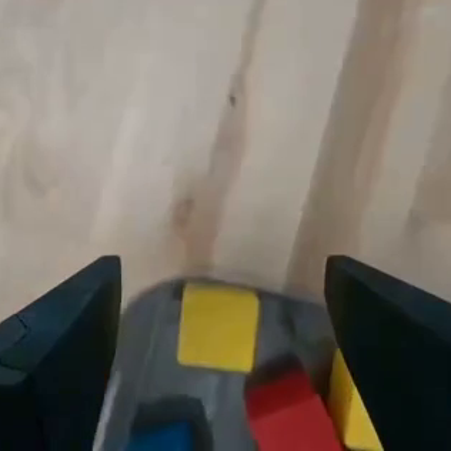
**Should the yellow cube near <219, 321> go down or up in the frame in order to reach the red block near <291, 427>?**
down

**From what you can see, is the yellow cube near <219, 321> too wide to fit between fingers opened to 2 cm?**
yes

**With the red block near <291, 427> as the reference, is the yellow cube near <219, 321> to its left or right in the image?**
left

